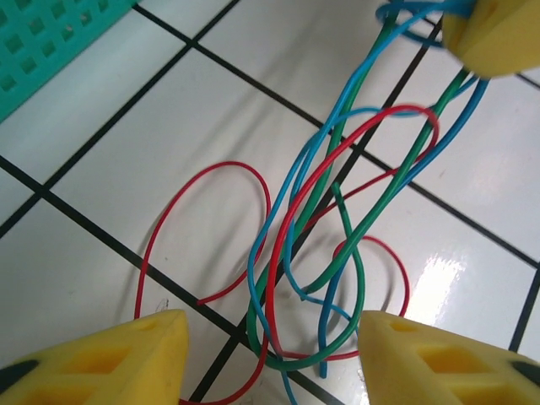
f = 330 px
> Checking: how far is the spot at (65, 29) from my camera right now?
0.136 m from the camera.
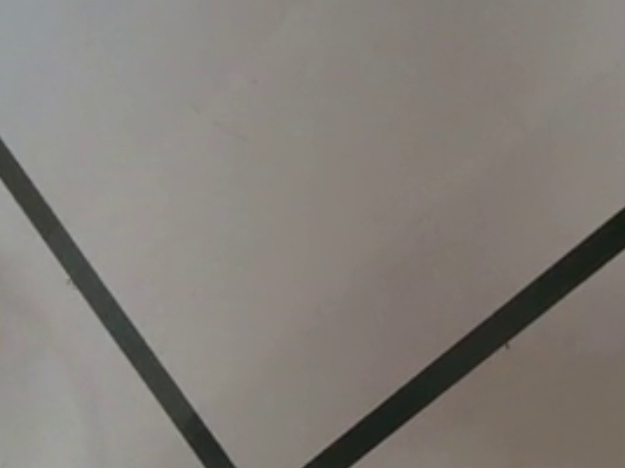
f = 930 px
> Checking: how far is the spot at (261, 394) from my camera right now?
0.126 m from the camera.
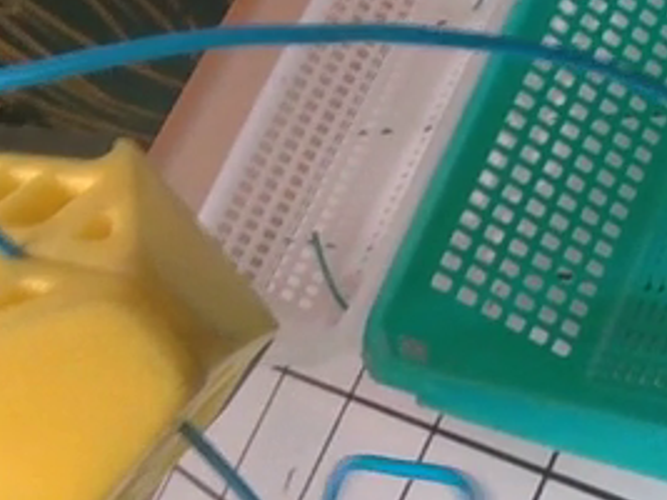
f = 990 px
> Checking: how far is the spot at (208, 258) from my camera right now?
0.128 m from the camera.
